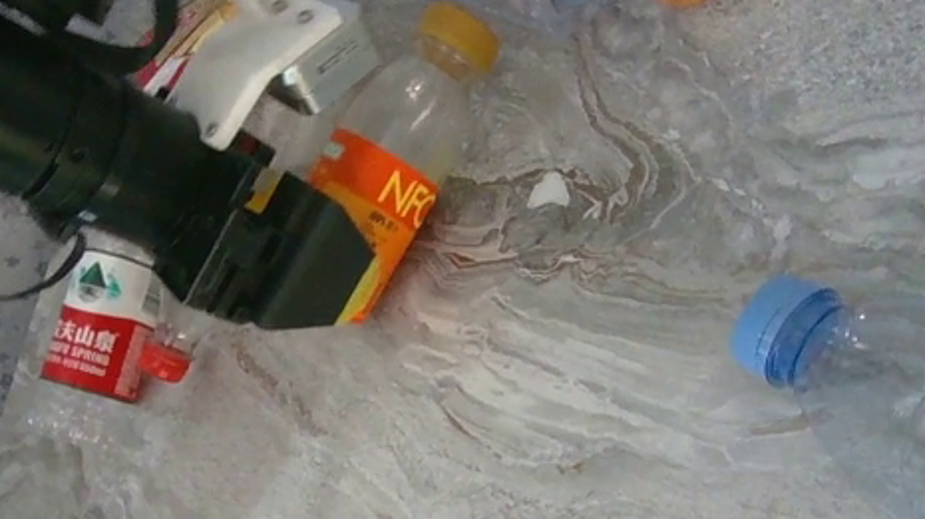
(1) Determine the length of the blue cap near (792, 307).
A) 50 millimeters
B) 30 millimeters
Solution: B) 30 millimeters
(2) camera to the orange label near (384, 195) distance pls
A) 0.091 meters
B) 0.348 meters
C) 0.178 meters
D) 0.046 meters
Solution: B) 0.348 meters
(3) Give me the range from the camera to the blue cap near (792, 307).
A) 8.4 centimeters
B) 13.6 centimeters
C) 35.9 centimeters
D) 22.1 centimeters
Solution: D) 22.1 centimeters
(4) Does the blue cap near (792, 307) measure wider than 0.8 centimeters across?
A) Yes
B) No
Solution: A) Yes
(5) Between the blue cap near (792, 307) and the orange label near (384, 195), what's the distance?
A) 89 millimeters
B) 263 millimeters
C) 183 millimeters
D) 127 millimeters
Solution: C) 183 millimeters
